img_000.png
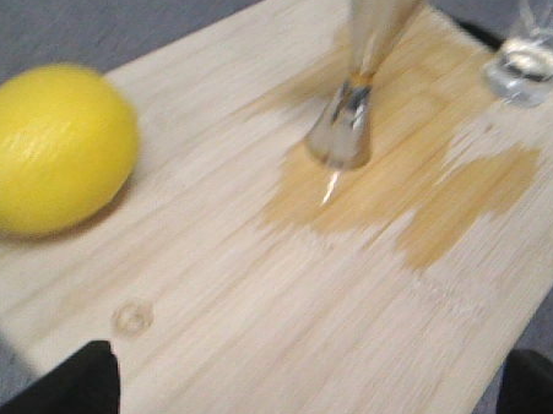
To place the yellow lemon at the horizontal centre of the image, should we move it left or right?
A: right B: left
A
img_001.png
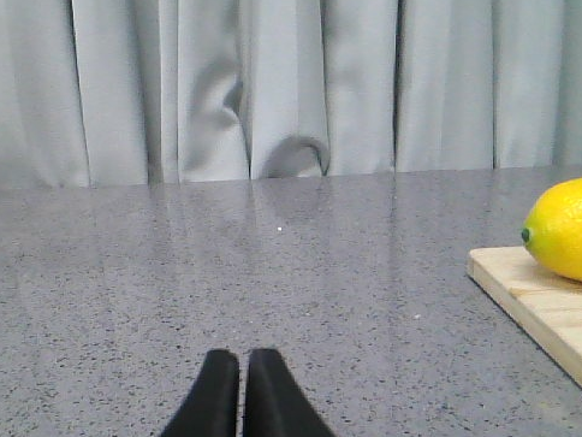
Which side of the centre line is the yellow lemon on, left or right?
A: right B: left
A
